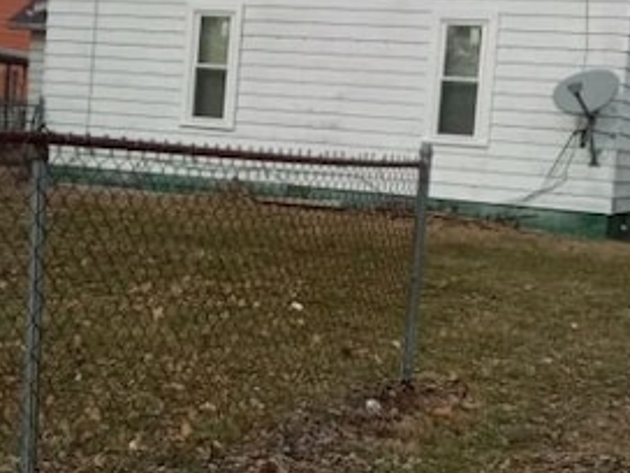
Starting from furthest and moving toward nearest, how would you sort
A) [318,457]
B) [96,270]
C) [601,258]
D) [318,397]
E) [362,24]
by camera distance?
[362,24] → [601,258] → [96,270] → [318,397] → [318,457]

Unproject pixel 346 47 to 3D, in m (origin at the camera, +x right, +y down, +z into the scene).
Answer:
(0.44, -2.64, 15.87)

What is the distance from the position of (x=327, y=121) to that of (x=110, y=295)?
8114 millimetres

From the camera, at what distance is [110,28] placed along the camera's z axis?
17308 millimetres

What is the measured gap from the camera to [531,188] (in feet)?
49.2

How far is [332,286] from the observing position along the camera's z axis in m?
8.82

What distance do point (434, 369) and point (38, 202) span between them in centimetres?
404

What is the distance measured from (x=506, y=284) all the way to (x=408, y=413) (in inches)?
190

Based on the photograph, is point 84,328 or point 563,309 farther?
point 563,309

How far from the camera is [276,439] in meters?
5.38

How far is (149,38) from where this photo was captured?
17020 millimetres

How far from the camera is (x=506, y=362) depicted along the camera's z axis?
7.32 meters

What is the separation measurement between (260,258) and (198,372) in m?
3.36

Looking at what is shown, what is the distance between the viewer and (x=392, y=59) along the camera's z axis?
1560 cm

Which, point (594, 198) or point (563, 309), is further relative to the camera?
point (594, 198)

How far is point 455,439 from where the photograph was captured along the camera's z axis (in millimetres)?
5573

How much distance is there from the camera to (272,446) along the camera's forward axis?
5.28 metres

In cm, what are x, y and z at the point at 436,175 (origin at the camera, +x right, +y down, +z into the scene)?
(167, -84, 1549)

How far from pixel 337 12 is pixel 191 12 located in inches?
90.7

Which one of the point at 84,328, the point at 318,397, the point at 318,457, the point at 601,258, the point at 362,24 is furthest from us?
the point at 362,24

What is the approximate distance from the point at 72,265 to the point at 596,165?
771cm

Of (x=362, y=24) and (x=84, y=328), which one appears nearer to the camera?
(x=84, y=328)

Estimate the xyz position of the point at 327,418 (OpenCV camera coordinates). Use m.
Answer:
(0.07, 0.93, 5.75)
